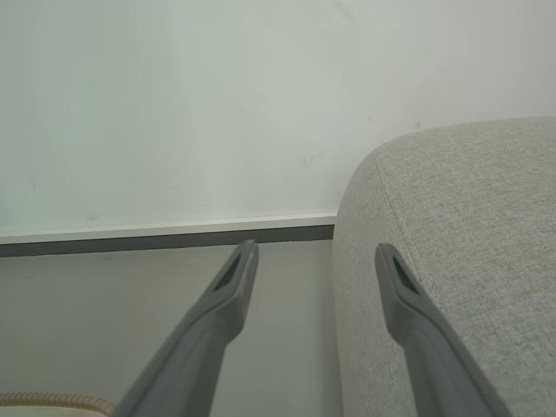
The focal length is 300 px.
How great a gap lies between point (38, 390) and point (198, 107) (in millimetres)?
519

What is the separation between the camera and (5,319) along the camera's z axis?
23.98 inches

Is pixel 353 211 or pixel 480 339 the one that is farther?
pixel 353 211

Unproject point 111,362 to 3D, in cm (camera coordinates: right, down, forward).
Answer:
(-27.4, 25.3, 50.4)

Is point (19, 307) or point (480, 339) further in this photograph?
point (19, 307)

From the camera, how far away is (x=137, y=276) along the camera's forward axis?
0.667 m

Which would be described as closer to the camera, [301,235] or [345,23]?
[345,23]

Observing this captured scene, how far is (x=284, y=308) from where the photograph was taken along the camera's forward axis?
0.544 metres

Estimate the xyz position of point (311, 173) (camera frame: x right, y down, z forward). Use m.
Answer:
(0.066, -0.069, 0.589)

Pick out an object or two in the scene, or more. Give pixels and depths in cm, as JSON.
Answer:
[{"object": "wall", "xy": [174, 110], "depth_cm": 55.1}]

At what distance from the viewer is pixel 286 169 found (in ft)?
1.942

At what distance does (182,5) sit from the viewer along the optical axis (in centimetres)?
46.4

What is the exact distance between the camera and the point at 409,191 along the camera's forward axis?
21.7 cm

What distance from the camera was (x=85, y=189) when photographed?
0.661m

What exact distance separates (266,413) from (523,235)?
0.404 m

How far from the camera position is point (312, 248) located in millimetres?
665

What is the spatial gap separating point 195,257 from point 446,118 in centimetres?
58.5

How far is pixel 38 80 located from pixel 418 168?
2.035 ft
